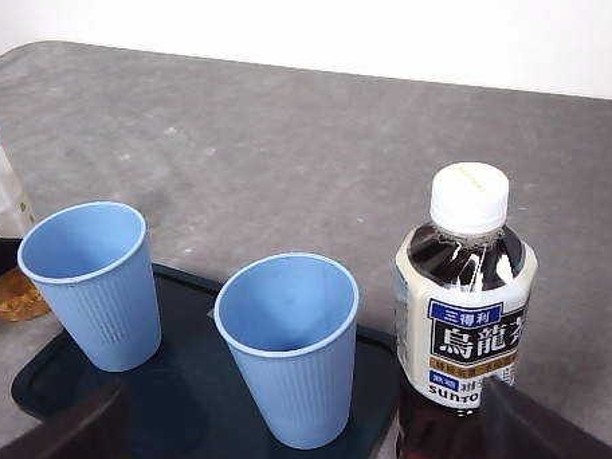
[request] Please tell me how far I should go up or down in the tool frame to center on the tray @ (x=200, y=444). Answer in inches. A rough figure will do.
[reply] 7 in down
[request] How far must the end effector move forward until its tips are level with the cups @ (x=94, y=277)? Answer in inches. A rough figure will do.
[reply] 10 in
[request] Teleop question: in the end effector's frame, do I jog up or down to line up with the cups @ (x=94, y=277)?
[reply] down
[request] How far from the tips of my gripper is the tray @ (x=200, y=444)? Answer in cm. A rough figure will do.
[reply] 30 cm
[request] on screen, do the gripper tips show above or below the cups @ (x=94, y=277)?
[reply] below
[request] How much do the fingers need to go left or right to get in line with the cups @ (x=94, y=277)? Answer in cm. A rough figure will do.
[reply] 13 cm to the left
